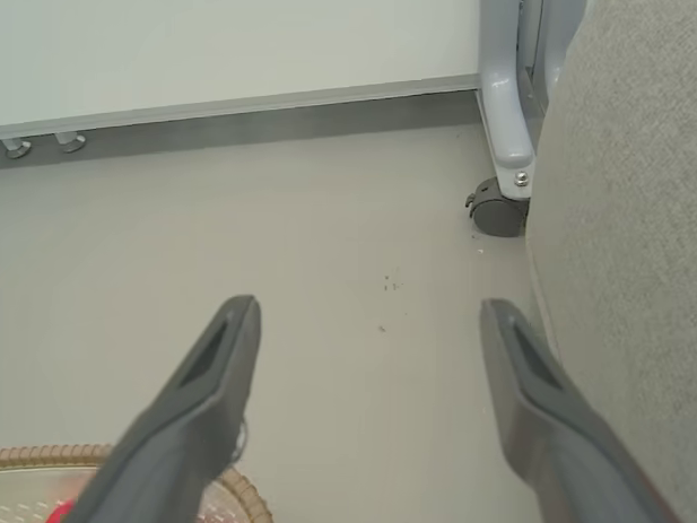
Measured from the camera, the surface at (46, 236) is 68 centimeters away.
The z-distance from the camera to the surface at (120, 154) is 78 centimeters.
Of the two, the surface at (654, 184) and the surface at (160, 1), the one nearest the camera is the surface at (654, 184).
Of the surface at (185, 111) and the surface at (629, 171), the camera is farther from the surface at (185, 111).
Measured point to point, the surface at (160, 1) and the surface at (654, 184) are 56 centimeters apart.
